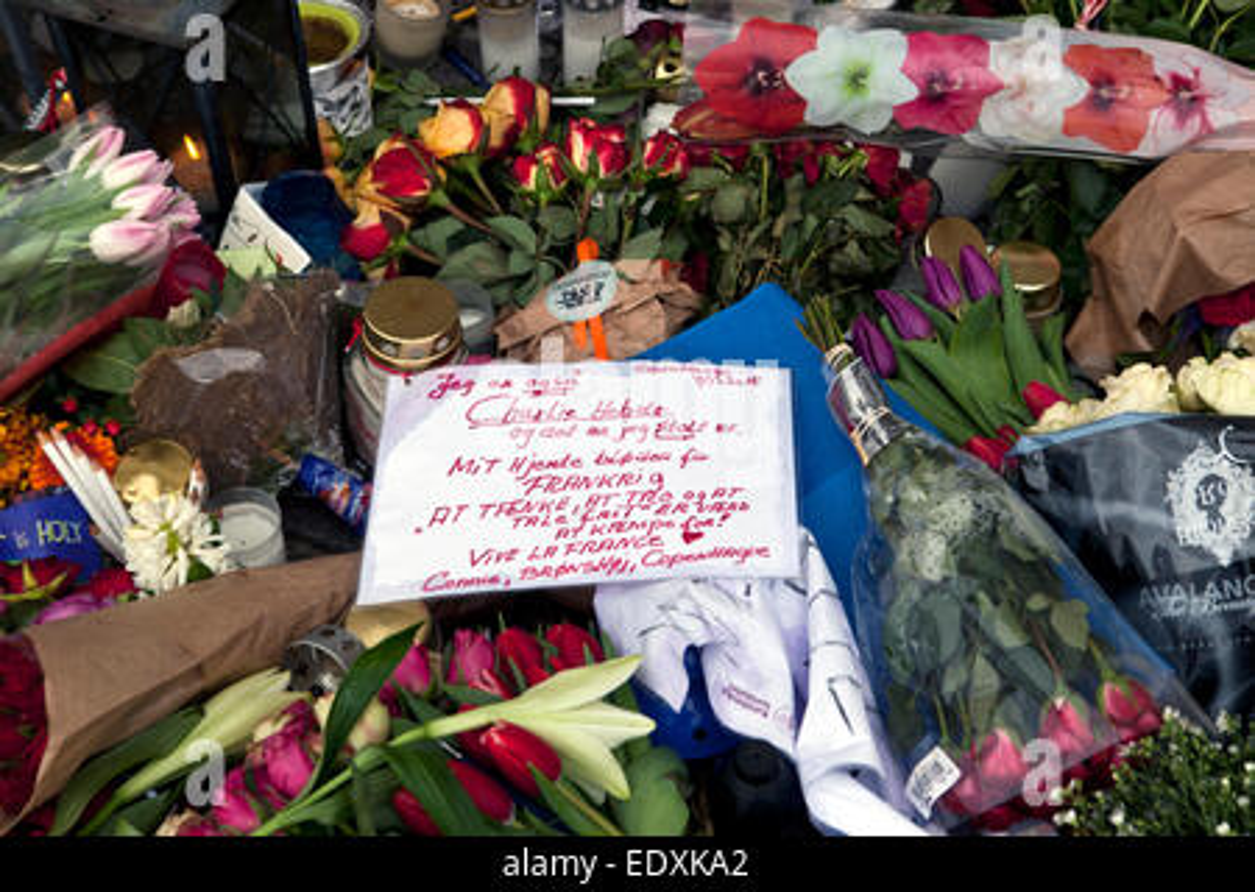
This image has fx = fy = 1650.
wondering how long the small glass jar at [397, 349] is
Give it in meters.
0.126
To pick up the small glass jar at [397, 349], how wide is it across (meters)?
0.073
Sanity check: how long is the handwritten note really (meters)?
0.291
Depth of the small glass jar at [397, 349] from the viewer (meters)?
1.176
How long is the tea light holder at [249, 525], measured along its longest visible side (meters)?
0.062
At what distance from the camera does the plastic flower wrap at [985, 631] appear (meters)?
1.004
